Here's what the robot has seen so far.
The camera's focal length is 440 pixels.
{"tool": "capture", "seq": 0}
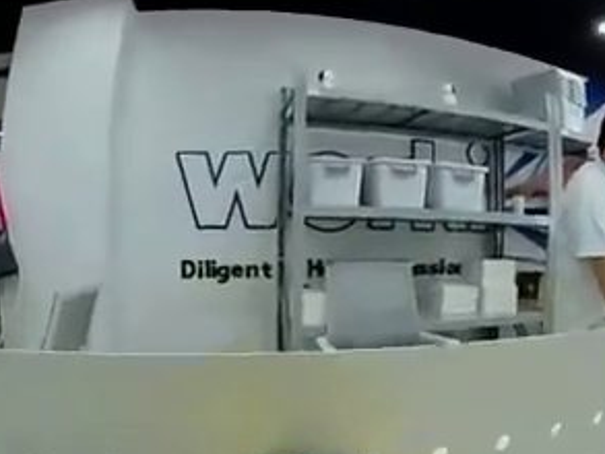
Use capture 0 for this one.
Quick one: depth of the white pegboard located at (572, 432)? 0.13 m
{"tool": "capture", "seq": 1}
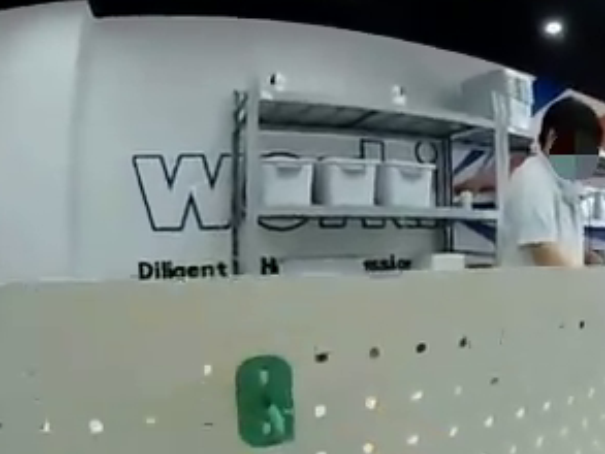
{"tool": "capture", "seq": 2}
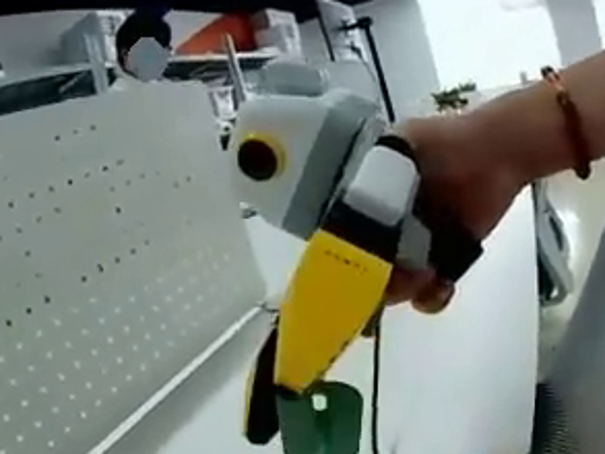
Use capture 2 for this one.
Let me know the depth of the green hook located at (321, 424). 0.12 m
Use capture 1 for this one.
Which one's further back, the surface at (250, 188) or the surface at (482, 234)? the surface at (482, 234)
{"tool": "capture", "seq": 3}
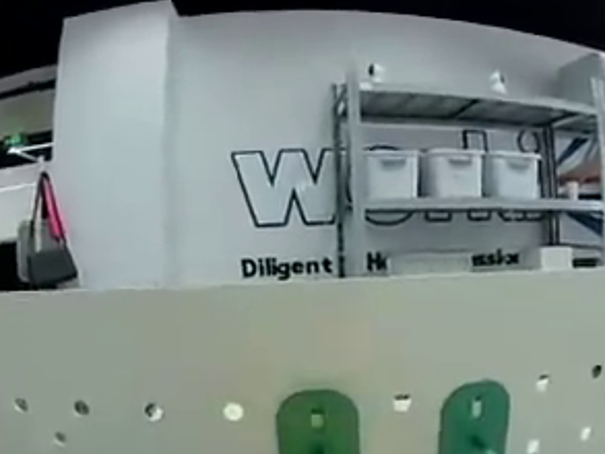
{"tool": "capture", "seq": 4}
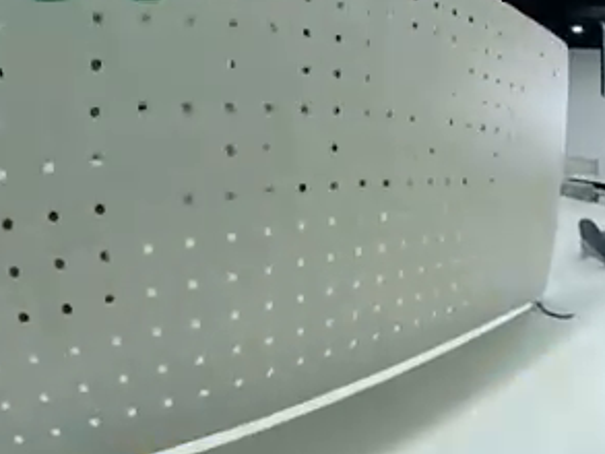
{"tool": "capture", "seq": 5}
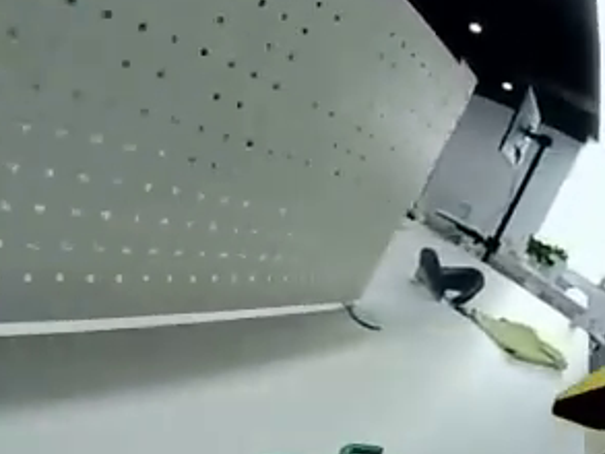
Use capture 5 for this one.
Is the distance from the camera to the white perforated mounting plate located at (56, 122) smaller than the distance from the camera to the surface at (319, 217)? yes
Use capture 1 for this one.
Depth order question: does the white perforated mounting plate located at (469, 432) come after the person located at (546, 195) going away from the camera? no
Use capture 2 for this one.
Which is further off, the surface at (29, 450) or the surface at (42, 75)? the surface at (42, 75)
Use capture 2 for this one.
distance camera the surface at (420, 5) 5.19 m
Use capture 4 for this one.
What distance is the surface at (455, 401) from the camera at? 0.34 m
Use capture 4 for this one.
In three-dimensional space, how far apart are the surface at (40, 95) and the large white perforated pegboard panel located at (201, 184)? 0.10 m
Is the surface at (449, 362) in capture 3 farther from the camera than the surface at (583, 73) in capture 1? no
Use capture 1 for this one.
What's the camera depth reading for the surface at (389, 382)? 0.20 m
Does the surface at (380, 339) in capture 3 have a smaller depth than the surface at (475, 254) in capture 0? yes
